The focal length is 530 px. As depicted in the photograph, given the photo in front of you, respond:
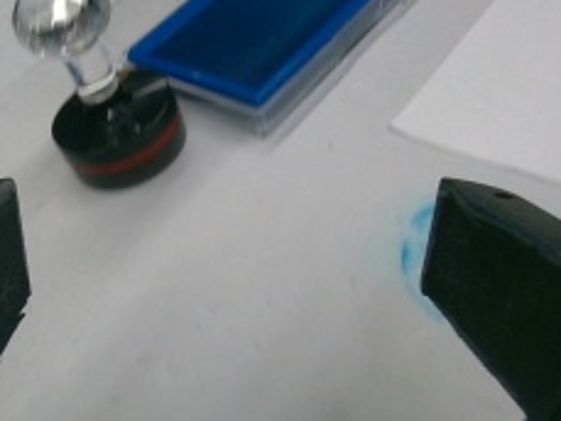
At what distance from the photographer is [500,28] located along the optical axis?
235mm

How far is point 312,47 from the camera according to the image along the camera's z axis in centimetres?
22.5

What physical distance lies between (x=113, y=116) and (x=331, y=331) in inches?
4.62

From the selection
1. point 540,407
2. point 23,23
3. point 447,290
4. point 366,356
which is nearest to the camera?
point 540,407

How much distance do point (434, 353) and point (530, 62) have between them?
0.13m

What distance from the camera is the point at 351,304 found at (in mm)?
164

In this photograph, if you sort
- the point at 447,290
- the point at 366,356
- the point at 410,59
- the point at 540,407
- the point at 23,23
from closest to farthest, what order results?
1. the point at 540,407
2. the point at 447,290
3. the point at 366,356
4. the point at 23,23
5. the point at 410,59

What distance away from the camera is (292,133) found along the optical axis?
216mm

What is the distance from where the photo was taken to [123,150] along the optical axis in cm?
19.9

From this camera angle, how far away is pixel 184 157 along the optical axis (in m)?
0.22

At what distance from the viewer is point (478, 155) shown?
19.4 cm

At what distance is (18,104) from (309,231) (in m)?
0.18

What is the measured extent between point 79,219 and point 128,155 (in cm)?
3.4

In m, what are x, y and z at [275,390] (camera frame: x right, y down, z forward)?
(-0.002, 0.051, 0.150)

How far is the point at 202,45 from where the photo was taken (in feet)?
0.80

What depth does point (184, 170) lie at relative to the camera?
21.3cm

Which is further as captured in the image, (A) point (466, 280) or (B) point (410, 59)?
(B) point (410, 59)

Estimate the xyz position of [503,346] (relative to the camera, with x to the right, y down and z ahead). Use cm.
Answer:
(3.5, 2.2, 8.9)

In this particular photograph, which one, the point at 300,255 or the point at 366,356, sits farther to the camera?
the point at 300,255

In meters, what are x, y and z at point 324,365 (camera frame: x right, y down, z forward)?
(0.012, 0.044, 0.152)

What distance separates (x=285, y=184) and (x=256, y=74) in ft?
0.17

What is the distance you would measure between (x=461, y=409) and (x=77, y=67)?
167 millimetres
